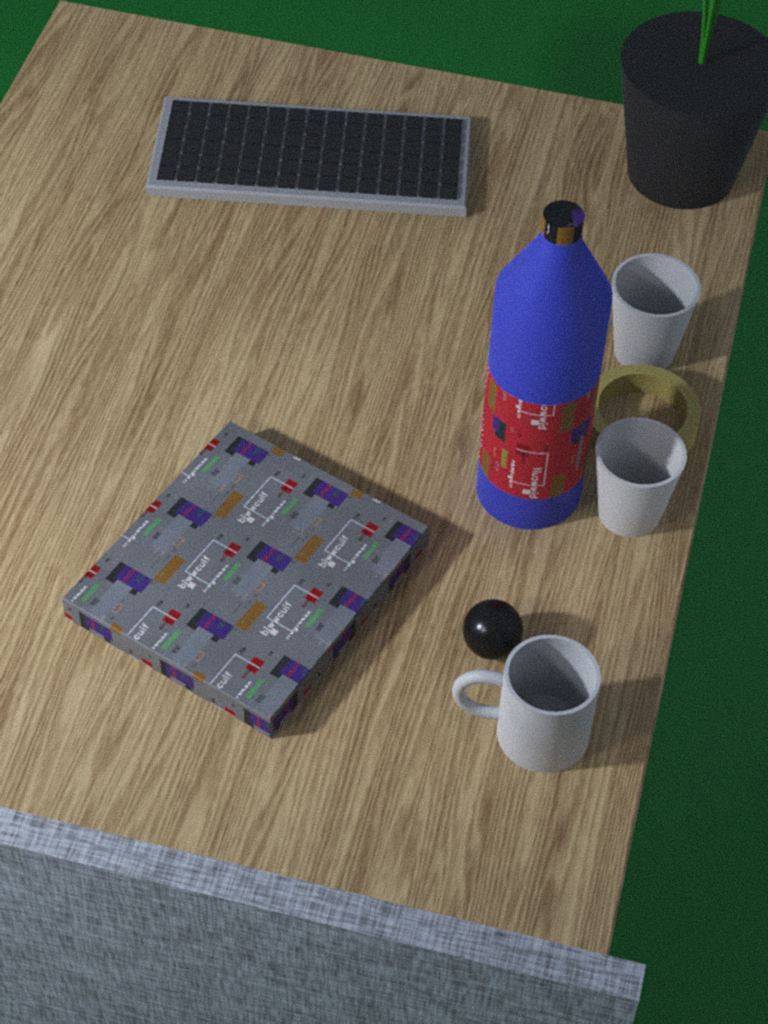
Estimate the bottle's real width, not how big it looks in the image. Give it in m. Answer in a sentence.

The span of the bottle from edge to edge is 0.09 m.

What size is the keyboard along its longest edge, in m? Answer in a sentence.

Judging from the image, the keyboard is about 0.30 m long.

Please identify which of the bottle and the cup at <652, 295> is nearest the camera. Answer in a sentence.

Comparing how far the bottle and the cup at <652, 295> are from the camera, the nearer is the bottle.

